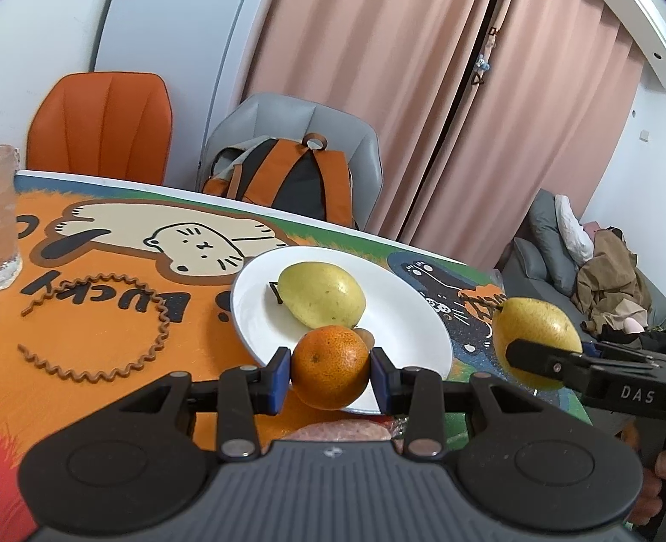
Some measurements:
Guess how far point (603, 266) is from the lens. Tell me briefly.
58.2 inches.
Guess how far the white plate at (249, 318) is from the lens. Tell me briefly.
9.8 inches.
Guess how far the resting pear at (320, 299) is from the lens. Tell me briefly.
10.3 inches.
Guess how far point (95, 230) is from the lens. Tell me briefly.
12.0 inches.
Guess how far point (462, 65) is from the lens. Tell me briefly.
48.3 inches.
Guess how far point (584, 189) is from the lens. Tell me briefly.
71.7 inches.
how far is it the resting pear at (320, 299) to the white plate at (249, 318)
Answer in a sentence.
They're about 2.4 inches apart.
Is the separation between point (467, 28) and the camera under 30 inches? Yes or no?
no
